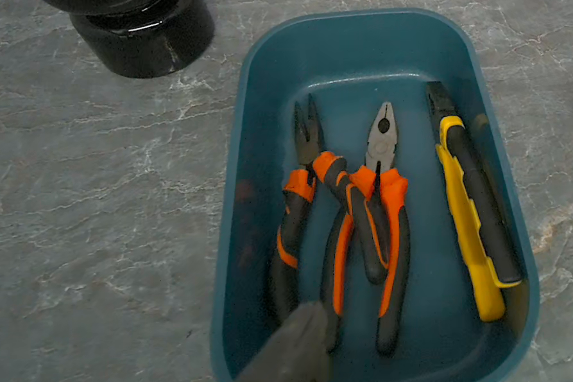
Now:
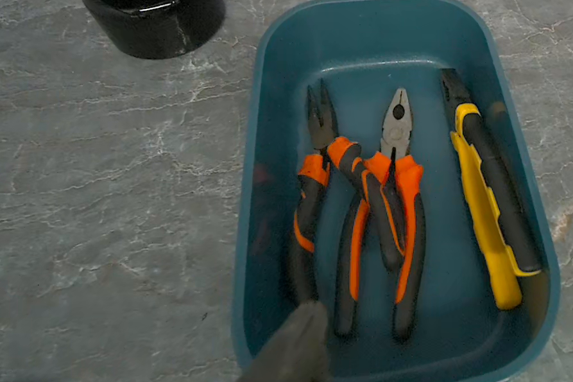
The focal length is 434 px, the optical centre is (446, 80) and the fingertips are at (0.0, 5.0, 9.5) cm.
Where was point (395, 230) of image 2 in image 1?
[378, 244]
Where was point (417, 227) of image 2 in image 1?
[401, 240]
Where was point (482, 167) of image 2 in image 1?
[464, 179]
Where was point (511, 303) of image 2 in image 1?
[494, 315]
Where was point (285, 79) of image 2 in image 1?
[272, 96]
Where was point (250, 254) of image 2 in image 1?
[231, 272]
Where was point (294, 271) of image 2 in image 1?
[276, 288]
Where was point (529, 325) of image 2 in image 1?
[512, 338]
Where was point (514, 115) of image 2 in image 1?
[497, 126]
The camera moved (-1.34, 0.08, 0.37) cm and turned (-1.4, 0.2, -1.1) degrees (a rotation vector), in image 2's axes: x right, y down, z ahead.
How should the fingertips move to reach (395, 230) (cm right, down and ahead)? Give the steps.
Same point in image 1: (378, 244)
Lens distortion: small
Corrected for the turn = (378, 244) rotated by (1.4, -0.2, 1.1) degrees = (374, 231)
Shift in x = 374 - 395 = -21 px
Pixels from centre = 374 - 446 = -72 px
Depth = (focal length * move right - pixels from centre * move ahead) / shift = (434 * (-1.34) - (-72) * 0.37) / (-21) = (-581.56 - (-26.64)) / (-21) = -554.92 / (-21) = 26.4 cm
Right of the camera: about -3.1 cm
Down from the camera: about 8.6 cm
From the fingertips = (right, down, depth) - fingertips = (-3.1, 8.6, 26.4) - (0.0, 5.0, 9.5) = (-3.1, 3.6, 16.9) cm
Between the fingers? no
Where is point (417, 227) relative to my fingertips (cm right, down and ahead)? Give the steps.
Same point in image 1: (401, 240)
Lens distortion: small
Corrected for the turn = (401, 240) rotated by (1.4, -0.2, 1.1) degrees = (397, 227)
Shift in x = 397 - 417 = -20 px
Pixels from centre = 397 - 446 = -49 px
Depth = (focal length * move right - pixels from centre * move ahead) / shift = (434 * (-1.34) - (-49) * 0.37) / (-20) = (-581.56 - (-18.13)) / (-20) = -563.43 / (-20) = 28.2 cm
Right of the camera: about -1.9 cm
Down from the camera: about 8.9 cm
From the fingertips = (right, down, depth) - fingertips = (-1.9, 8.9, 28.2) - (0.0, 5.0, 9.5) = (-1.9, 3.9, 18.7) cm
Between the fingers? no
